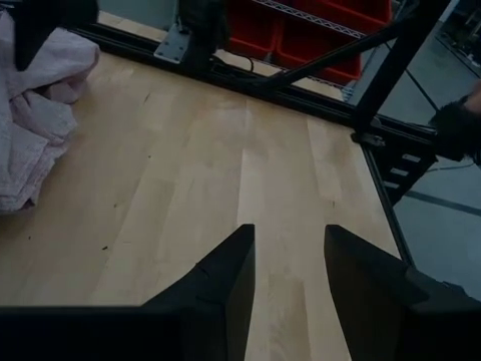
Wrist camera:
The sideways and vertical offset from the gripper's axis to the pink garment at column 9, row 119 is 24 centimetres left and 1 centimetre up.
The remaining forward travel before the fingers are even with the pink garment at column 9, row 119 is 20 centimetres.
